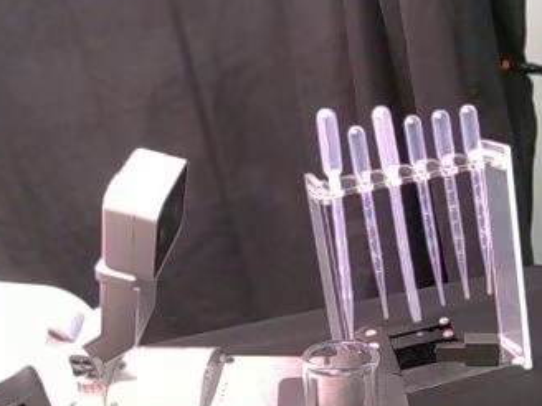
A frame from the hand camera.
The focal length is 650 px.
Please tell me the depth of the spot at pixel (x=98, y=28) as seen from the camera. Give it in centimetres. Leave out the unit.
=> 117.3
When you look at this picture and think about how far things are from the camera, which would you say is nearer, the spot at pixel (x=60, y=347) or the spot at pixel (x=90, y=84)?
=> spot at pixel (x=60, y=347)
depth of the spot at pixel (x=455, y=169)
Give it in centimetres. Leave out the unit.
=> 51.0
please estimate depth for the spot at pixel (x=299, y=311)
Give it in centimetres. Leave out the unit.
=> 127.5
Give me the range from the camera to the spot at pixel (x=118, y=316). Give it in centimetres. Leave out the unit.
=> 30.8
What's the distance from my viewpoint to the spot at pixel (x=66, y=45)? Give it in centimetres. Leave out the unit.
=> 118.7
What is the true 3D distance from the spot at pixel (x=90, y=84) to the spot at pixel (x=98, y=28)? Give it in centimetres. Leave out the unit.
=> 10.4
